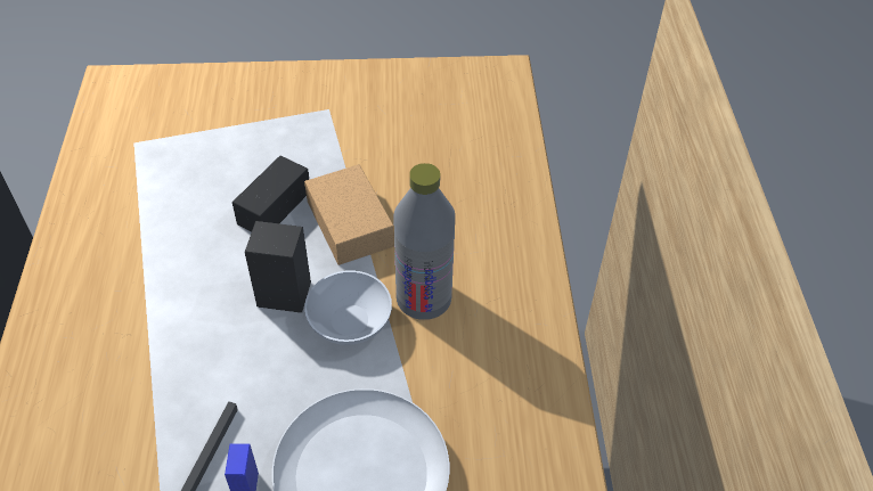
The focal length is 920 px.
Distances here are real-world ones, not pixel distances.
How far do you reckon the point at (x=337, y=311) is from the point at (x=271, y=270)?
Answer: 9.7 centimeters.
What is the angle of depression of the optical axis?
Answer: 51°.
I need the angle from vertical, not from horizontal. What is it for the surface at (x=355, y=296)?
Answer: 57°.
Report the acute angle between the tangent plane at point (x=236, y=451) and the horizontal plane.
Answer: 0°.
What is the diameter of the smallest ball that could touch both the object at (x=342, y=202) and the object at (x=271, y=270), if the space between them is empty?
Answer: 3.9 centimeters.
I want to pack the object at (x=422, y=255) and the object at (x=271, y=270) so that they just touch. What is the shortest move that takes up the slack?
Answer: 10.0 centimeters.
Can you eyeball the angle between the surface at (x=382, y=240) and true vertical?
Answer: 0°.
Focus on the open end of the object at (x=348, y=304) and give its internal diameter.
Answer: 9.0 centimeters.
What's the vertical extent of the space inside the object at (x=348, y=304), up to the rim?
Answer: 2.9 centimeters.
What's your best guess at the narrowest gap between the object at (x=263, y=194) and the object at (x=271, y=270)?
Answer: 5.7 centimeters.
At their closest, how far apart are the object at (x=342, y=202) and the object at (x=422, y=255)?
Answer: 4.9 centimeters.
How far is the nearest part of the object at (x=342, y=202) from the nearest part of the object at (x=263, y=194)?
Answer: 0.7 centimeters.
